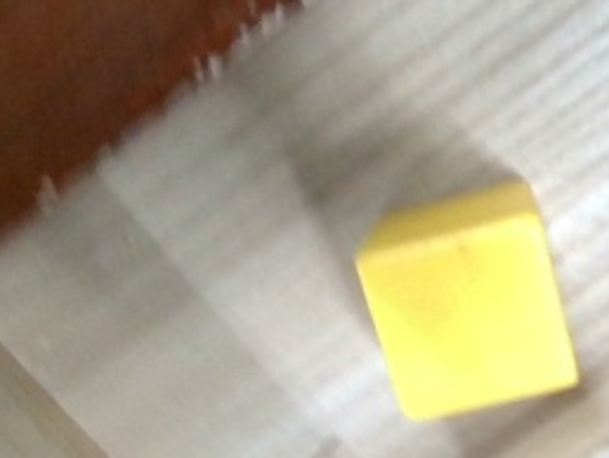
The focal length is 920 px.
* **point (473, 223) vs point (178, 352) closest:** point (473, 223)
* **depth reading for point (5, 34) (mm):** 204
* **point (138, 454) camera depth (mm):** 323
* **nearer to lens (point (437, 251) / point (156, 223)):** point (437, 251)
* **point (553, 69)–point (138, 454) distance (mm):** 189
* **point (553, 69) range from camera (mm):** 269
